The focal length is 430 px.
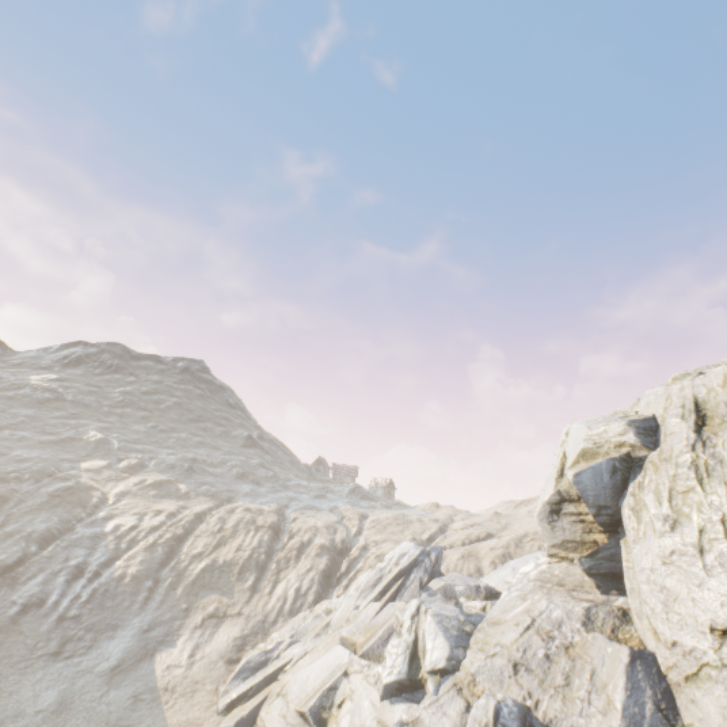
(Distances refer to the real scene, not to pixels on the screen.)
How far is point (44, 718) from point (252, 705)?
1160 centimetres

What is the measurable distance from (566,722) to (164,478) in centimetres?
5674

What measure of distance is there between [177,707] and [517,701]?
21.1 meters

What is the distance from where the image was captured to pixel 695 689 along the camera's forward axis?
612 inches

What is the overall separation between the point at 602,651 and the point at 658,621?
2.77 meters

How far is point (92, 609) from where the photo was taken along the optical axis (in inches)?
1310

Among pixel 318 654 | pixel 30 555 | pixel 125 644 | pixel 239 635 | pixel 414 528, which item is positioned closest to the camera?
pixel 318 654

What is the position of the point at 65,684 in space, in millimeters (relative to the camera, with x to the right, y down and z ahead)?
(-18692, 20067, 27099)

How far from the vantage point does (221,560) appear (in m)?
42.4

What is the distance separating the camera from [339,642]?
92.4 feet

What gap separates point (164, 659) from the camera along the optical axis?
30.8 meters

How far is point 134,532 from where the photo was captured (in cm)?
4443

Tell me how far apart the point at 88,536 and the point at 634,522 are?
148ft

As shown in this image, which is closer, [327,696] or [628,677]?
[628,677]

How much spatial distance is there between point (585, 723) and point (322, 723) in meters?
13.3

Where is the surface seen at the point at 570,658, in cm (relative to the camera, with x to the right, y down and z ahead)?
(886, 1273, 1948)

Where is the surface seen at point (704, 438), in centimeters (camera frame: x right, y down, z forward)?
(1386, 307, 1835)

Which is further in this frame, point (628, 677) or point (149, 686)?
point (149, 686)

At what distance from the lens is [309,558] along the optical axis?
44362 millimetres

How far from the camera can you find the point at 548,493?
2649cm

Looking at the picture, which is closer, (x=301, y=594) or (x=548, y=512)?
(x=548, y=512)

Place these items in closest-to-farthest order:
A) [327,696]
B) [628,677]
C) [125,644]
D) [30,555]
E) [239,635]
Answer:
1. [628,677]
2. [327,696]
3. [125,644]
4. [239,635]
5. [30,555]

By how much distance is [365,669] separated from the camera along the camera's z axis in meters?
25.0
